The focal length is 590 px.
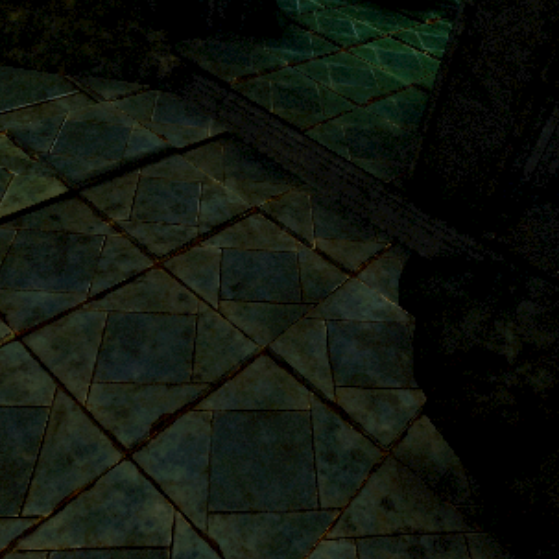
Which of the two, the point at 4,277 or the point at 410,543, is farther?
the point at 4,277

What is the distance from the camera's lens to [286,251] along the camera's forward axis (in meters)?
3.66

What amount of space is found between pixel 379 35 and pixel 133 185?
11.5 ft

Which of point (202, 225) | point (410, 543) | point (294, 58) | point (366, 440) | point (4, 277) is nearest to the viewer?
point (410, 543)

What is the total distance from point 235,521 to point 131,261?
1.54 m

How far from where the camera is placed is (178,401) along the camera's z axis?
2841 millimetres

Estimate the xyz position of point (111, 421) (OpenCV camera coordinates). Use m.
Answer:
(-0.71, 0.59, 2.73)

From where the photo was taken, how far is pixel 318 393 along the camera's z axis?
2976mm

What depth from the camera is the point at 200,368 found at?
2.98m

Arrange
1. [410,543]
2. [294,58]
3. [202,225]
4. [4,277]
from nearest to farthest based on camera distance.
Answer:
[410,543] → [4,277] → [202,225] → [294,58]

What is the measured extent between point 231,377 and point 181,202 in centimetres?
132

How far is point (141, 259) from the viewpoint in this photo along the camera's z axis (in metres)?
3.43

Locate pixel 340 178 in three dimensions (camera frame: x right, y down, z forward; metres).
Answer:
(0.43, -0.73, 4.10)

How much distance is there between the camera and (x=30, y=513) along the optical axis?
243 centimetres

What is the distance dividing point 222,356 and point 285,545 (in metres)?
0.93

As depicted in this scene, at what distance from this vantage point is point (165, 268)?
3.40 m

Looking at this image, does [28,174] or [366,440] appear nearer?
[366,440]

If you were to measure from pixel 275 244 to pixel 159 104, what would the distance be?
1731mm

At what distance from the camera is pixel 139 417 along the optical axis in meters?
2.76

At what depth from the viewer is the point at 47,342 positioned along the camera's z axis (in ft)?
9.73

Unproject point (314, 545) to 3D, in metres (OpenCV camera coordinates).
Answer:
(0.15, 1.02, 2.46)

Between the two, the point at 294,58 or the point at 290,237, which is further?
the point at 294,58

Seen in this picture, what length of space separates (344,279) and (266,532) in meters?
1.52
